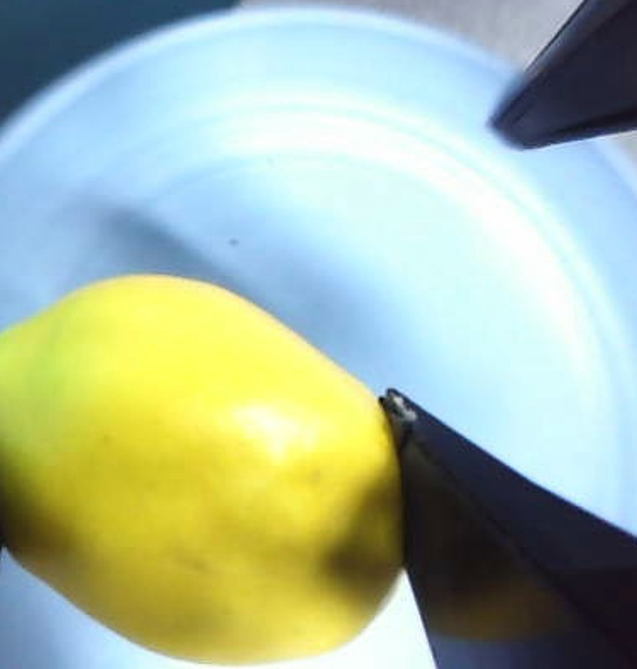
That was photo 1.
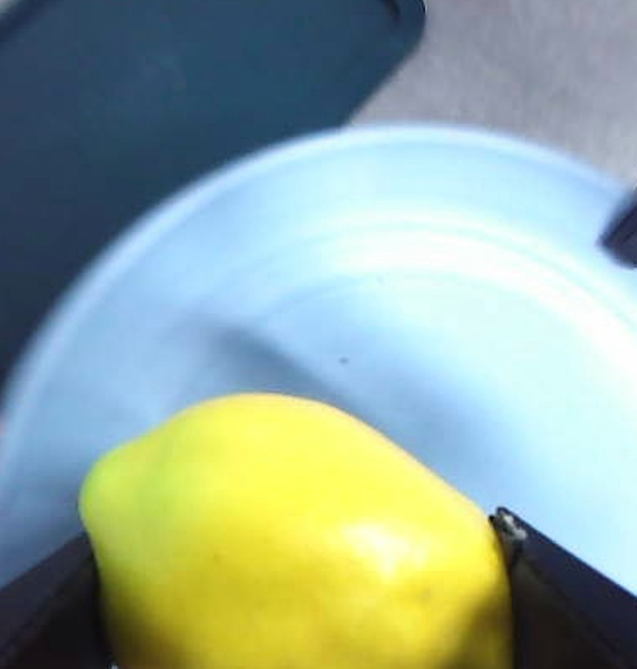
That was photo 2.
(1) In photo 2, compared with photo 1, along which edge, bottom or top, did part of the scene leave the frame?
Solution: bottom
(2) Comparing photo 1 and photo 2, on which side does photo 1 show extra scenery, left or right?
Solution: right
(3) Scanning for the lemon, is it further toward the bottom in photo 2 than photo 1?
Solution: yes
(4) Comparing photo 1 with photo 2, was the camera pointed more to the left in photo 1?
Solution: no
